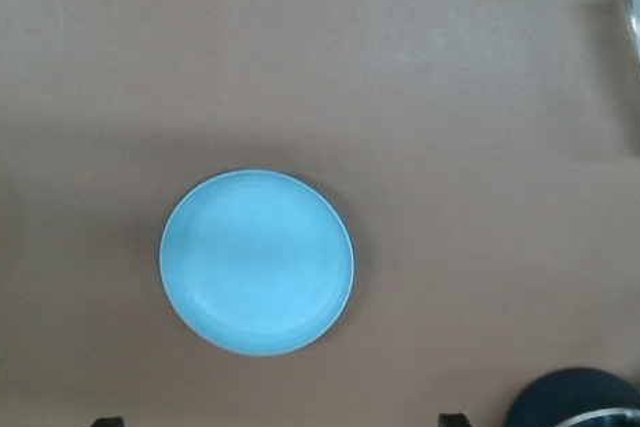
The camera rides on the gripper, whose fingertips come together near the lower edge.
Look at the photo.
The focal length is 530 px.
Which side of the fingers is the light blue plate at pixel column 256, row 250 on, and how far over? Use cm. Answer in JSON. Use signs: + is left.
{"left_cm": 5.2}
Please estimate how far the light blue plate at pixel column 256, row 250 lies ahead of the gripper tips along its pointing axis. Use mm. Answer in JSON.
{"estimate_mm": 397}
